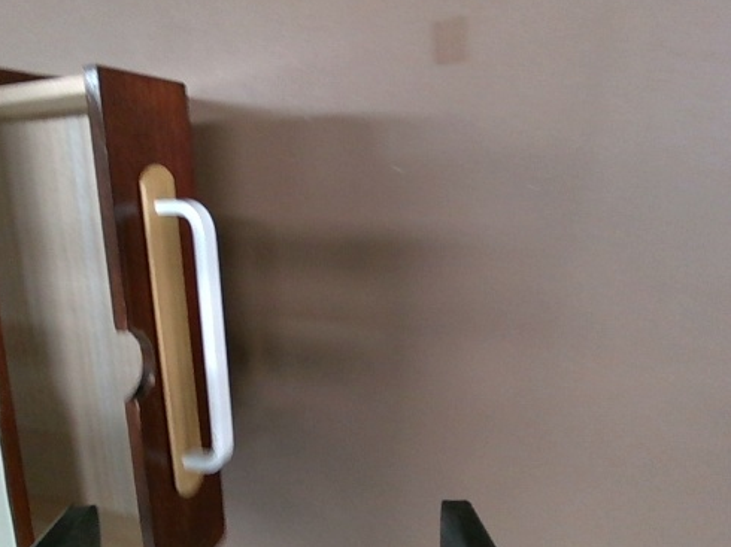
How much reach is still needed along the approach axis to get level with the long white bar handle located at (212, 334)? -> approximately 0.186 metres
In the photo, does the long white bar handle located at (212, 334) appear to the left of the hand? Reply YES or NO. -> YES
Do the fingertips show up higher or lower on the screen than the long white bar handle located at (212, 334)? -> lower
